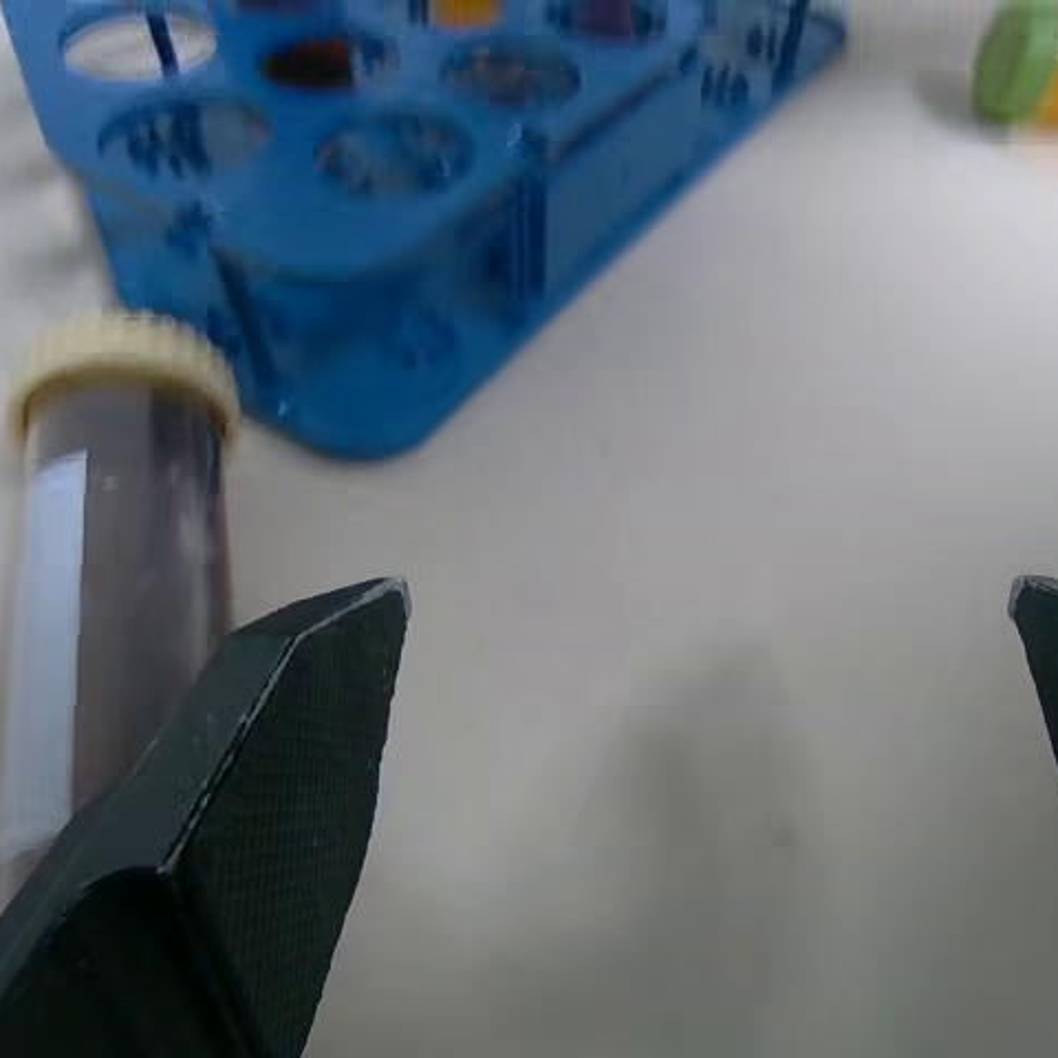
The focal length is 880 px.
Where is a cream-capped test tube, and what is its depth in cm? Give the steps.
Location: (124, 413)
Endpoints: (15, 611), (228, 619)
Span in the image = √((228 − 15)² + (619 − 611)²) = 213 px
Real span ≈ 3.0 cm
Depth = focal length × real span ÷ span in the image = 880 × 3.0 ÷ 213 = 12.4 cm
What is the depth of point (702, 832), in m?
0.12
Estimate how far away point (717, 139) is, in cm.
23.5
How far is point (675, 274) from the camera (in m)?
0.21
